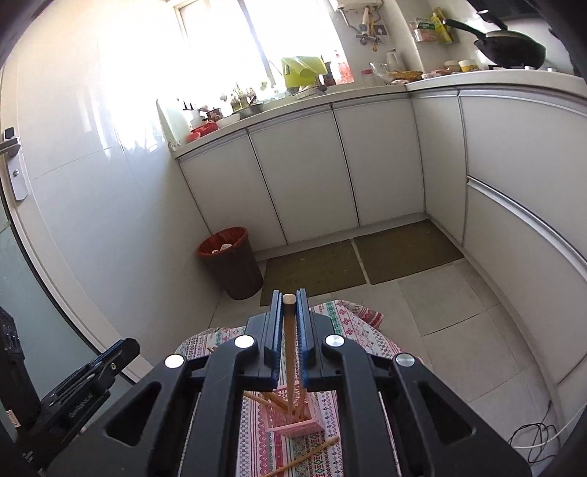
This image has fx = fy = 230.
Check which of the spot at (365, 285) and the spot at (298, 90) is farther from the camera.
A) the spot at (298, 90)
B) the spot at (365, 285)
A
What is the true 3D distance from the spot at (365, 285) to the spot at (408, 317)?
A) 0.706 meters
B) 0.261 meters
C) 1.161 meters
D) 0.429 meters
B
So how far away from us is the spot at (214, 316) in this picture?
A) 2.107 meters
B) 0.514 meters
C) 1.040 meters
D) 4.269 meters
C
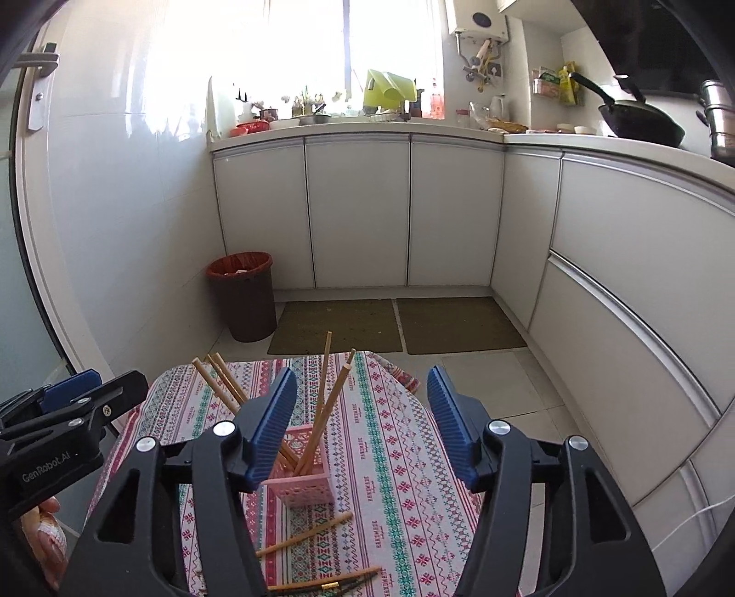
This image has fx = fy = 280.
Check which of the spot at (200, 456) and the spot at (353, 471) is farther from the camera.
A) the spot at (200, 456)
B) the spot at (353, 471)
B
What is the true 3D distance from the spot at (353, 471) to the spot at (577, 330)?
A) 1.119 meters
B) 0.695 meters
B
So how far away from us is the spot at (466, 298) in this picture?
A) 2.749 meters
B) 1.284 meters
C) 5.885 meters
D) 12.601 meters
B
